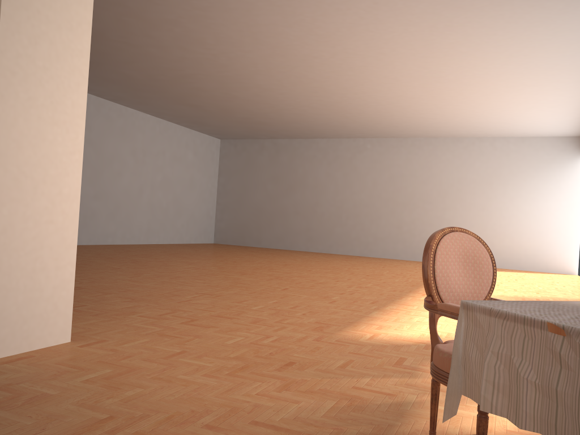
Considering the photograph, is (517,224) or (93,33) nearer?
(93,33)

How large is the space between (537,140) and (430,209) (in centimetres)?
370

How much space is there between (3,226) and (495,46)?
25.6 ft

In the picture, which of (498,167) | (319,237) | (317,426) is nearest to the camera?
(317,426)

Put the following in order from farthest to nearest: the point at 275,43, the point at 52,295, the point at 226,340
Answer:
the point at 275,43, the point at 226,340, the point at 52,295

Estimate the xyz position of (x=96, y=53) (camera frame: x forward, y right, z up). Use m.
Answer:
(9.85, -3.81, 3.34)

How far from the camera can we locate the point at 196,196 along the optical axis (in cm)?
1809

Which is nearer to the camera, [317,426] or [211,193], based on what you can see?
[317,426]

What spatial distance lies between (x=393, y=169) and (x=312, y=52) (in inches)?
327

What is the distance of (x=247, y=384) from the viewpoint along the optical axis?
275 centimetres

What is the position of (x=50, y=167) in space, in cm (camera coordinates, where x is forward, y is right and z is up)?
(318, -152, 36)

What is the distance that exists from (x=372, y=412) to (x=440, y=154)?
47.9ft

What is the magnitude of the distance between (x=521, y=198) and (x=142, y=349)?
1423cm

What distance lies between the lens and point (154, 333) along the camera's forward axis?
12.5ft

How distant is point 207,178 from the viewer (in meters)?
18.6

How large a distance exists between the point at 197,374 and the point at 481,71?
855 centimetres

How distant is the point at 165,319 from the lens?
4.37 m

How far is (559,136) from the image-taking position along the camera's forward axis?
14659 millimetres

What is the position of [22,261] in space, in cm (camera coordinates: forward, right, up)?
(304, -162, -23)

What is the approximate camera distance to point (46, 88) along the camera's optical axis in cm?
312

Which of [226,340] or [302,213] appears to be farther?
[302,213]

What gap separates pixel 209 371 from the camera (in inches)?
116

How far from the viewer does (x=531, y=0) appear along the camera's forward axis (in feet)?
21.4
